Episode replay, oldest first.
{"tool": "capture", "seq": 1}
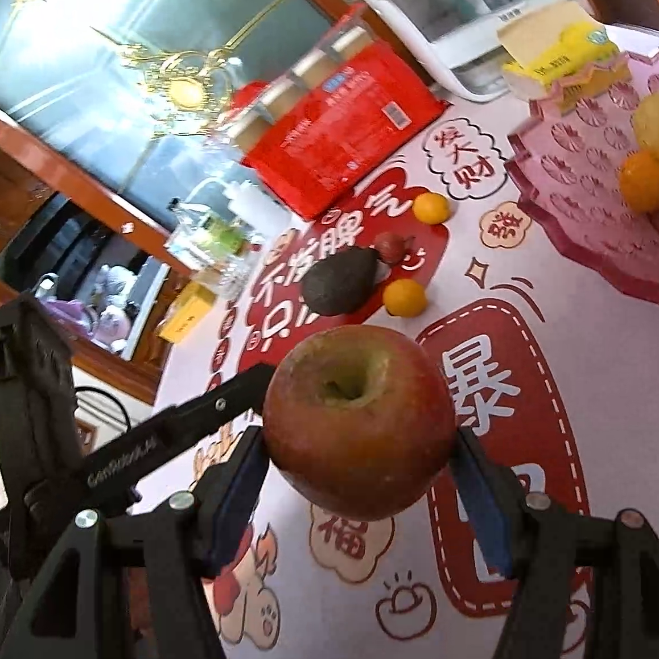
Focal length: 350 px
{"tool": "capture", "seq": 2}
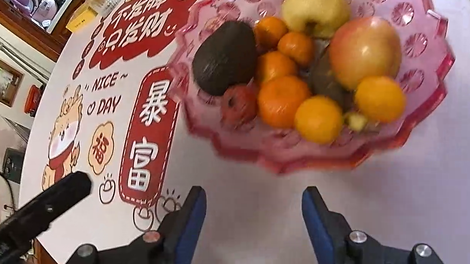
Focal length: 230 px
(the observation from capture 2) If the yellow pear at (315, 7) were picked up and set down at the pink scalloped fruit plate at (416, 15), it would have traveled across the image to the right.
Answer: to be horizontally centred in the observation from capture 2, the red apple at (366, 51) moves left.
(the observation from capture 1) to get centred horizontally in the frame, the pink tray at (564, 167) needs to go left.
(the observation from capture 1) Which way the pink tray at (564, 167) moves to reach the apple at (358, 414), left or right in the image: left.
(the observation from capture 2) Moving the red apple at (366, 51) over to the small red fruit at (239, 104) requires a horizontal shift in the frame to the left.
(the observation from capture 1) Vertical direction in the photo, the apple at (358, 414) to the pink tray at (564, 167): up.
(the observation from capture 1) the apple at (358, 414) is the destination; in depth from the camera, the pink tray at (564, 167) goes closer
